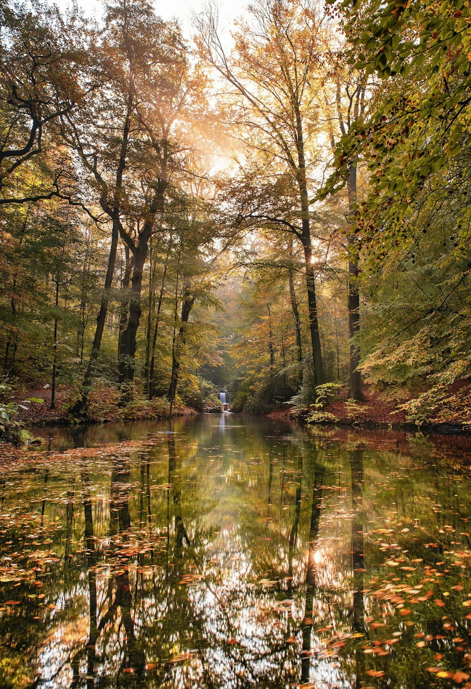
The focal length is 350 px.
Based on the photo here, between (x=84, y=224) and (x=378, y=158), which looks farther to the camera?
(x=84, y=224)

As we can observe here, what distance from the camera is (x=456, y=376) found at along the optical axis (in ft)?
20.5

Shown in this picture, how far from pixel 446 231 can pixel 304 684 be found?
7.49 meters

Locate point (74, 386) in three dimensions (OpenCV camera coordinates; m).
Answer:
(-6.08, 1.58, 13.17)

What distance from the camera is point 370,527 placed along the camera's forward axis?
12.0 ft

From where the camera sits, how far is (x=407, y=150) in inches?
105

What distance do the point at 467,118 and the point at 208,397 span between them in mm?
27893

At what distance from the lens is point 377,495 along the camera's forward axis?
4.75 m

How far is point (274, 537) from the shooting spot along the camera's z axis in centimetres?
353

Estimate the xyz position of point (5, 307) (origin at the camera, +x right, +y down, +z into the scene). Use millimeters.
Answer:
(-7973, -1273, 12078)

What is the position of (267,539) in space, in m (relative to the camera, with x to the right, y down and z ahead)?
(0.32, 1.93, 3.45)

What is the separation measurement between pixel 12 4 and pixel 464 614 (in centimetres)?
1625

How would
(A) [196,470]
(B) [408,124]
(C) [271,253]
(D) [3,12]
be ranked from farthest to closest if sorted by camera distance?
(C) [271,253] → (D) [3,12] → (A) [196,470] → (B) [408,124]

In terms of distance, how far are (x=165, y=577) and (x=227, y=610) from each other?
0.66 meters

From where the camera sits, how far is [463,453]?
23.7 ft

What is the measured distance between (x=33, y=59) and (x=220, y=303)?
45.6 ft

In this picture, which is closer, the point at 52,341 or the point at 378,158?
the point at 378,158

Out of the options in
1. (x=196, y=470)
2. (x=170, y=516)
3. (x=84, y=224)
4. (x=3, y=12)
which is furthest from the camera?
(x=84, y=224)

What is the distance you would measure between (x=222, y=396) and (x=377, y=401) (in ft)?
86.8

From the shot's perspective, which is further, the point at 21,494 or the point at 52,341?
the point at 52,341

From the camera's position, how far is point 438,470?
5855 millimetres

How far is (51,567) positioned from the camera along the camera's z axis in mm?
2875

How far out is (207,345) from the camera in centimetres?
2522
